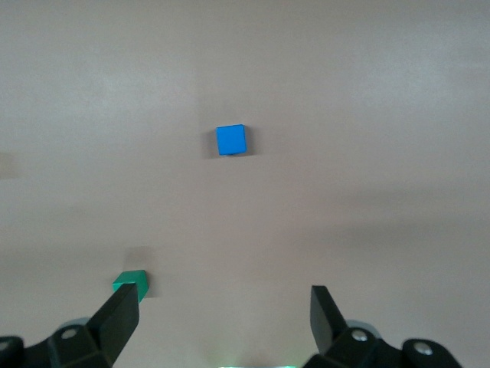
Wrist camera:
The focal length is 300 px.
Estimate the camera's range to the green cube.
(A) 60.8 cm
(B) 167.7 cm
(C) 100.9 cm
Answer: (A) 60.8 cm
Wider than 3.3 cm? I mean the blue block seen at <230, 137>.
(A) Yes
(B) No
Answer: (A) Yes
